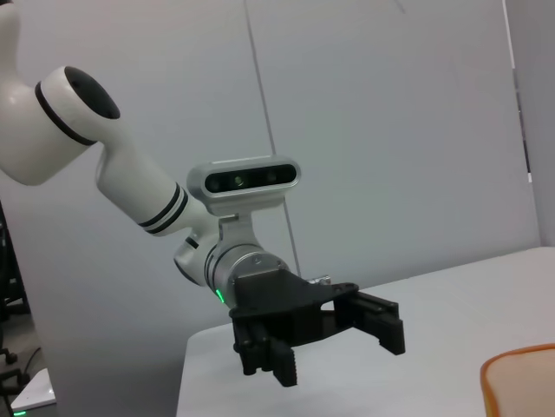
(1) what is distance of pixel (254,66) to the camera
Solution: 810 millimetres
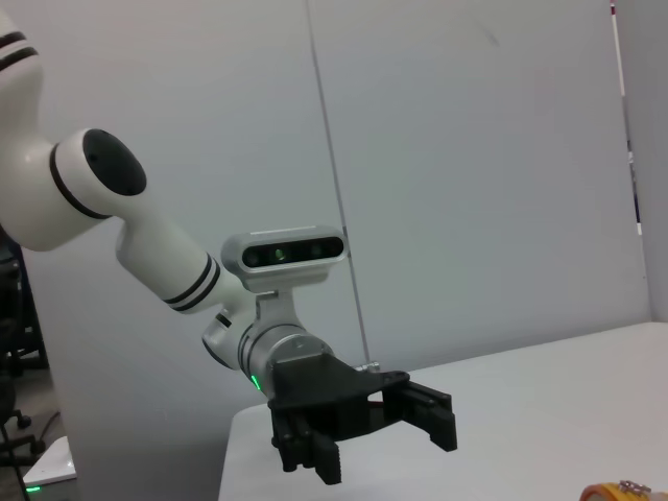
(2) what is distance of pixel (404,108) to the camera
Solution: 848 millimetres
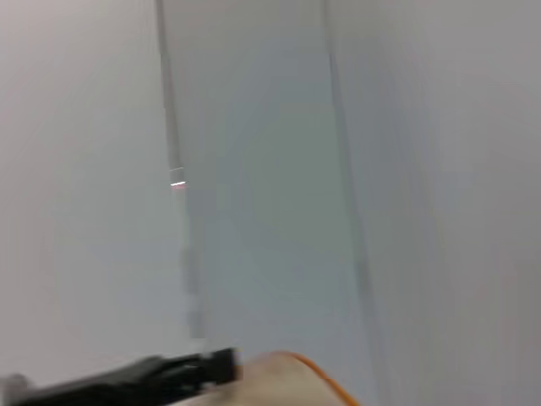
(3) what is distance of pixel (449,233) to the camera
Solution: 599 millimetres
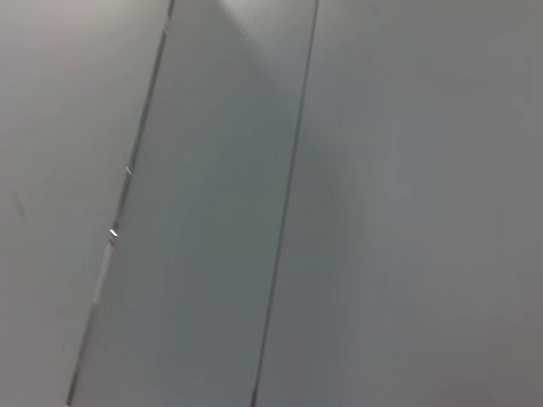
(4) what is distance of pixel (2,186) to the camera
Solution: 779 millimetres
